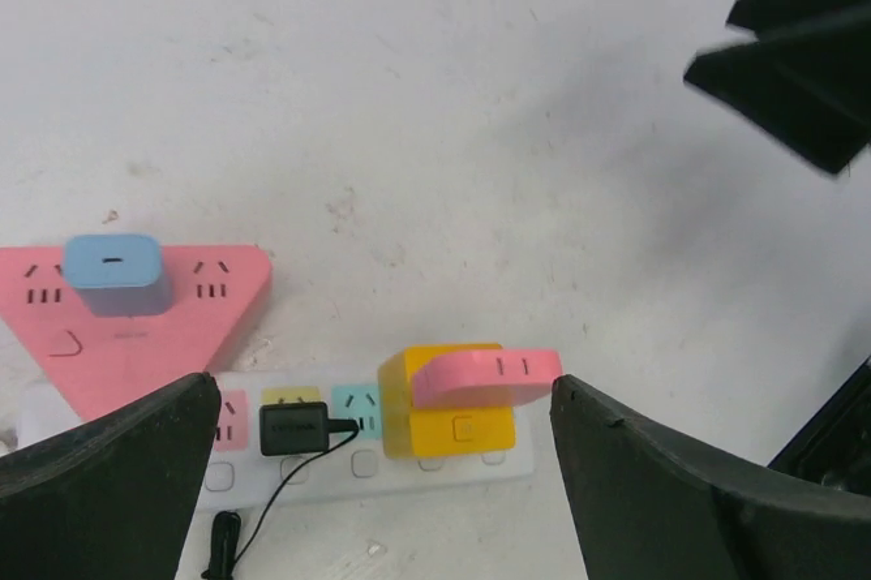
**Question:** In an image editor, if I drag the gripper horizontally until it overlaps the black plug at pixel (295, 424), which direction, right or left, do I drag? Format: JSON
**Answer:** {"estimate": "left"}

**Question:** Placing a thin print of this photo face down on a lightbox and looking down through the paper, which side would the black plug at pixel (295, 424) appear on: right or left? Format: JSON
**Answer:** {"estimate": "right"}

